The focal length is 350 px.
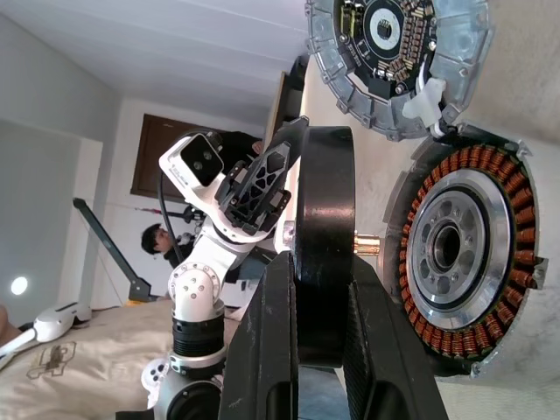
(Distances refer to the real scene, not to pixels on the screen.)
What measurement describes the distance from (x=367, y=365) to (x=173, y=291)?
1.075ft

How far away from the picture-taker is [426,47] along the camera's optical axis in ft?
0.428

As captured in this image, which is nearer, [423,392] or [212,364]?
[423,392]

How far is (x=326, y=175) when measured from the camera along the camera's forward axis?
0.279 ft

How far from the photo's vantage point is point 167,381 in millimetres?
368

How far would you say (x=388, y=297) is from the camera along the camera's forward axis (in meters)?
0.074

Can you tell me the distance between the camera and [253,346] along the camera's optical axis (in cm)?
6.4

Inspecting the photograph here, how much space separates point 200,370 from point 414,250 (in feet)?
1.001

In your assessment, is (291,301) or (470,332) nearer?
(291,301)

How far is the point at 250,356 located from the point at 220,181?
249 mm

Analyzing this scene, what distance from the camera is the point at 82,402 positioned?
717 millimetres

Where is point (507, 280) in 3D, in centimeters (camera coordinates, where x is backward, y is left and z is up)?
(-10.7, -7.4, -2.3)

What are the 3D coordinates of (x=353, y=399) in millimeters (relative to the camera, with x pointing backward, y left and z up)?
(-67, -16, -38)

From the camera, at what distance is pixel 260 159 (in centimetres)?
25.1

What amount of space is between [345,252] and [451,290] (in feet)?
0.256

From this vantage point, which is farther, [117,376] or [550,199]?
[117,376]

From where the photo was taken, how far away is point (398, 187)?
176 millimetres

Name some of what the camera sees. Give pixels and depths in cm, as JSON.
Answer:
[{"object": "motor housing", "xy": [464, 272], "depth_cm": 12.7}]
